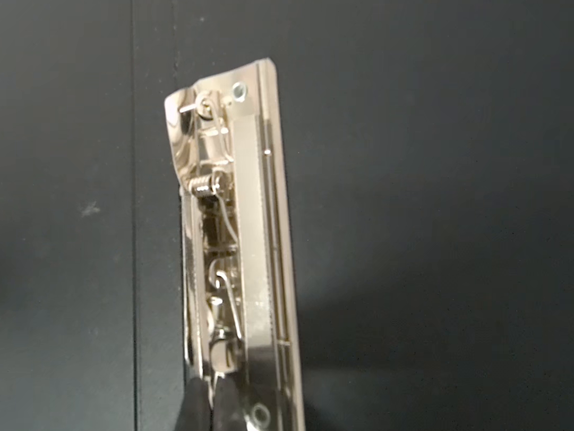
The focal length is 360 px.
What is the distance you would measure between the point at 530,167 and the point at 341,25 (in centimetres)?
5.4

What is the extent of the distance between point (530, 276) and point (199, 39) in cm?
10.4

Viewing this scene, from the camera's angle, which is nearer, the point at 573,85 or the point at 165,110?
the point at 573,85

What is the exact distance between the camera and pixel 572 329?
89 mm

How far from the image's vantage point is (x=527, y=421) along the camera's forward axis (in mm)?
89

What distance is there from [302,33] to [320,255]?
2.34 inches

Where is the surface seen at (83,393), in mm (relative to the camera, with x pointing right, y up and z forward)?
(-74, -60, 121)

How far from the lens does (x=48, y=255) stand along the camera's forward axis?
0.128 metres

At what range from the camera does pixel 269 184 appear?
0.103 meters

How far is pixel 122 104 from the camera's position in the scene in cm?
12.0

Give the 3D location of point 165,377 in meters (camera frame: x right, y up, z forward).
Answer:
(-0.040, -0.049, 0.113)

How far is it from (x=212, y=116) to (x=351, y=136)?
4.1 centimetres

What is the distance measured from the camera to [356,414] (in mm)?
97

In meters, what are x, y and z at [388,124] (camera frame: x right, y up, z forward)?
(0.024, 0.022, 0.098)

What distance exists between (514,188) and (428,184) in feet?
0.052

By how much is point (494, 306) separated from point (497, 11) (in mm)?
63

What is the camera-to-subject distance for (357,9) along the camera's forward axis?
0.102 metres

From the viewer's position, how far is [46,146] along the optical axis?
13.1 cm

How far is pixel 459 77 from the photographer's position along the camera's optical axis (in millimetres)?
95

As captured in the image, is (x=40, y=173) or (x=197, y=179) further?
(x=40, y=173)

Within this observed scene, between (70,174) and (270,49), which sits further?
(70,174)
